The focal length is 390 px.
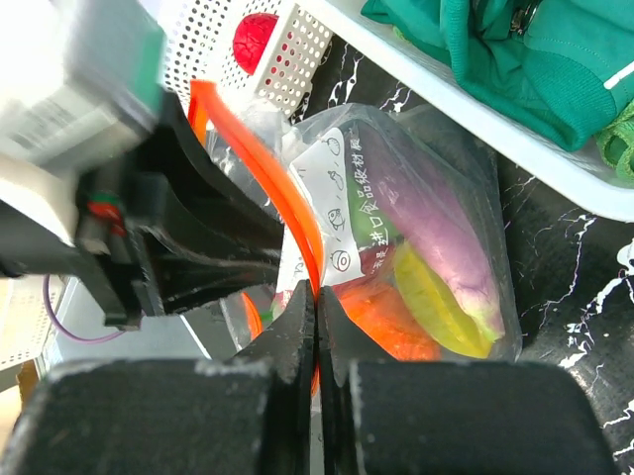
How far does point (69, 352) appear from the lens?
0.756 m

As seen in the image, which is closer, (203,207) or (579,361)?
(203,207)

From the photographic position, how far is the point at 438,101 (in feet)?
0.725

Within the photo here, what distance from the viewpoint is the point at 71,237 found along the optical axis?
125mm

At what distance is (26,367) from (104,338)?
430 mm

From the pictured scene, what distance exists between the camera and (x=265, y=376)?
1.46 inches

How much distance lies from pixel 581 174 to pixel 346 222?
0.364 feet

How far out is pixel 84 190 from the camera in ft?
0.421

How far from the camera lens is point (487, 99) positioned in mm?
231

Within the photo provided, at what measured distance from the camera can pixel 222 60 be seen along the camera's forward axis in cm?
53.1

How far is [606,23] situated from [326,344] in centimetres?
23.1

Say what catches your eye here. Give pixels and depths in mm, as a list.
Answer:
- red round fruit (256, 38): 396 mm

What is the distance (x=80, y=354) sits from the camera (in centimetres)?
72.3

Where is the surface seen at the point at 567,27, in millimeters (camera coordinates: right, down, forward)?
(136, -119, 212)

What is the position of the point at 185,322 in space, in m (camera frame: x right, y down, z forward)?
(-0.184, 0.109, 0.526)

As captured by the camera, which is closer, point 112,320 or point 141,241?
point 141,241

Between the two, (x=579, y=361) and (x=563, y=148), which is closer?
(x=563, y=148)

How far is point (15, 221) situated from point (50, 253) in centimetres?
1.6
